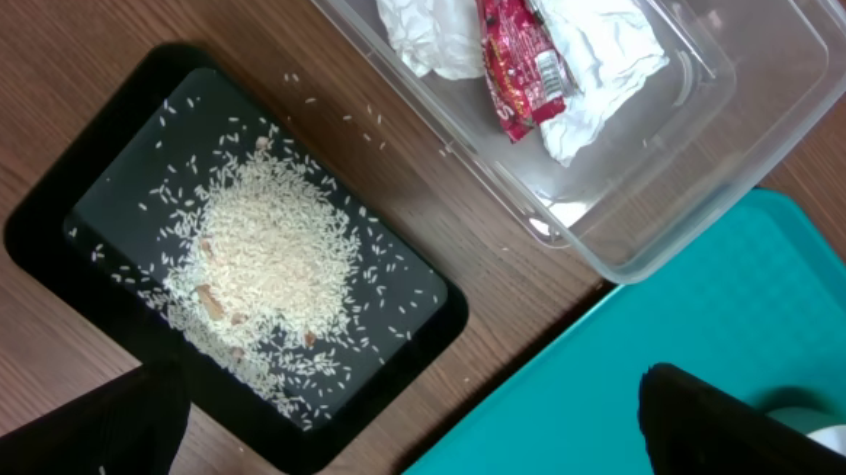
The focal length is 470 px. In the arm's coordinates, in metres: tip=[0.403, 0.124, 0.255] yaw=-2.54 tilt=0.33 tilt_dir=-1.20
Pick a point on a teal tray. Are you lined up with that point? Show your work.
Teal tray: pixel (753, 313)
Where the gripper would land: (388, 211)
Error right in the image ≈ 0.297 m
Error up in the image ≈ -0.083 m
Image right, in the arm's axes = (cos(yaw), sin(yaw)) = (cos(-2.54), sin(-2.54)) = (-0.824, -0.566)
Image up, in the arm's axes = (-sin(yaw), cos(yaw)) = (0.566, -0.824)
Move = error right · image right + error up · image up = 0.297 · (-0.824, -0.566) + (-0.083) · (0.566, -0.824) = (-0.292, -0.100) m
New position = tip + move = (0.403, 0.124) + (-0.292, -0.100) = (0.111, 0.024) m
Length of the move = √((-0.292)² + (-0.100)²) = 0.309 m
Lined up (within 0.02 m)? 0.309 ≥ 0.02, so no
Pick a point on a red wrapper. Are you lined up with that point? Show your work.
Red wrapper: pixel (526, 77)
Where the gripper would land: (388, 211)
Error right in the image ≈ 0.092 m
Error up in the image ≈ 0.095 m
Image right, in the arm's axes = (cos(yaw), sin(yaw)) = (cos(-2.54), sin(-2.54)) = (-0.824, -0.566)
Image up, in the arm's axes = (-sin(yaw), cos(yaw)) = (0.566, -0.824)
Move = error right · image right + error up · image up = 0.092 · (-0.824, -0.566) + 0.095 · (0.566, -0.824) = (-0.022, -0.130) m
New position = tip + move = (0.403, 0.124) + (-0.022, -0.130) = (0.381, -0.006) m
Length of the move = √((-0.022)² + (-0.130)²) = 0.132 m
Lined up (within 0.02 m)? 0.132 ≥ 0.02, so no
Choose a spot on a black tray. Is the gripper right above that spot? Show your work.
Black tray: pixel (77, 214)
Where the gripper would land: (388, 211)
Error right in the image ≈ -0.226 m
Error up in the image ≈ -0.002 m
Image right, in the arm's axes = (cos(yaw), sin(yaw)) = (cos(-2.54), sin(-2.54)) = (-0.824, -0.566)
Image up, in the arm's axes = (-sin(yaw), cos(yaw)) = (0.566, -0.824)
Move = error right · image right + error up · image up = -0.226 · (-0.824, -0.566) + (-0.002) · (0.566, -0.824) = (0.185, 0.130) m
New position = tip + move = (0.403, 0.124) + (0.185, 0.130) = (0.588, 0.254) m
Length of the move = √(0.185² + 0.130²) = 0.226 m
Lined up (within 0.02 m)? 0.226 ≥ 0.02, so no
